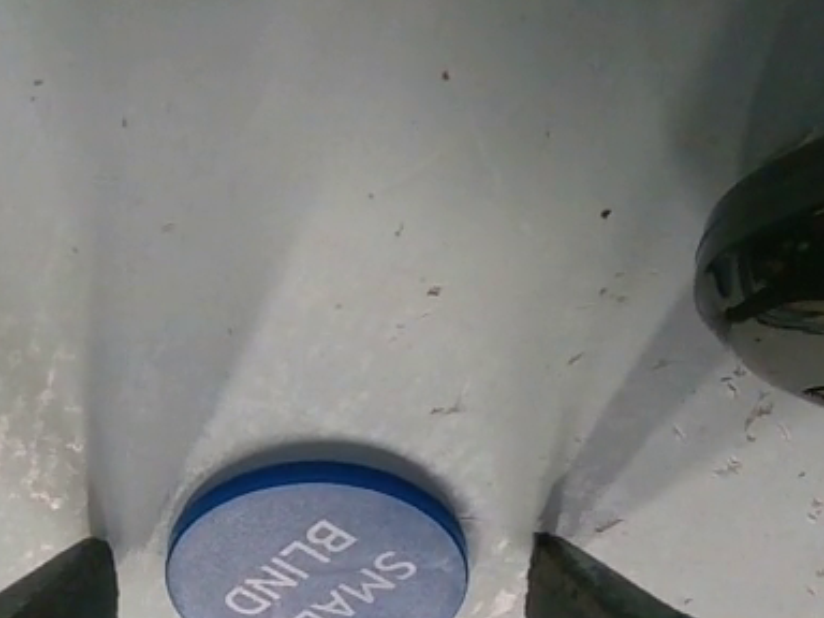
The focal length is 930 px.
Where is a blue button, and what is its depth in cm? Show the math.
Position in the image: (318, 552)
Endpoints: (168, 566), (466, 566)
Apparent span = 466 - 168 = 298 px
Actual span ≈ 4.8 cm
Depth = focal length · actual span / apparent span = 930 · 4.8 / 298 = 15.0 cm
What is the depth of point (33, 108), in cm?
9.9
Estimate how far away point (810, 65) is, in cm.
9.6
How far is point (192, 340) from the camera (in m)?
0.121
